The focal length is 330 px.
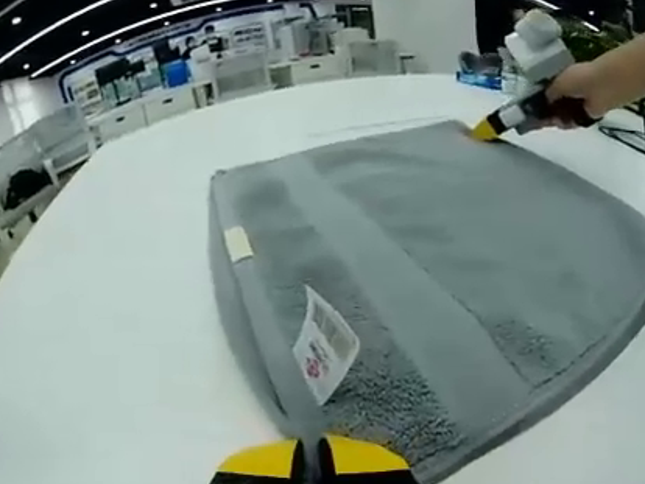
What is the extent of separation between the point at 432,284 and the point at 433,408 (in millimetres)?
76

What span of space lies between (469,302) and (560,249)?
0.10m

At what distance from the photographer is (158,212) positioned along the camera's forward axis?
0.32 meters

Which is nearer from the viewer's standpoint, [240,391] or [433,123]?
[240,391]

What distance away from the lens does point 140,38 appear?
184.44 inches

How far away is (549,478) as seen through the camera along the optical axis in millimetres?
83

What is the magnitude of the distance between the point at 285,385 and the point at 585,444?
14.2cm

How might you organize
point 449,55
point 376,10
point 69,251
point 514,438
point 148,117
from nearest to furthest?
point 514,438 → point 69,251 → point 148,117 → point 449,55 → point 376,10

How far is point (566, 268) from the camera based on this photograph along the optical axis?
0.560ft

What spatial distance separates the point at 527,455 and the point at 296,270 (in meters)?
0.16

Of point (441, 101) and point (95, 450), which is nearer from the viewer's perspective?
point (95, 450)

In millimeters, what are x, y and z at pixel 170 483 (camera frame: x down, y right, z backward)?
(98, -66, -101)

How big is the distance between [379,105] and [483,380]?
23.37 inches

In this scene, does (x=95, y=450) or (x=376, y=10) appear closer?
(x=95, y=450)

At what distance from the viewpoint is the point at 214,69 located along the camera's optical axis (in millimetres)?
2344

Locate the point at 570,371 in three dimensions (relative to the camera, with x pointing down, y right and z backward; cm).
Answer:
(5.6, 11.8, -11.5)

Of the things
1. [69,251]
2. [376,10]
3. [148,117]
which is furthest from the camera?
[376,10]

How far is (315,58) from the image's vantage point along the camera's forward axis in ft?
8.14

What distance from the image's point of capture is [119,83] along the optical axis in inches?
170.95

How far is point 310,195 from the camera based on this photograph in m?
0.27

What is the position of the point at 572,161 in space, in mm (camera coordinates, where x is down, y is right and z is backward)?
(-127, 340, -351)

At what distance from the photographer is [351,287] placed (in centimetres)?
17.9

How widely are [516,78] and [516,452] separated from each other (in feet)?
3.28
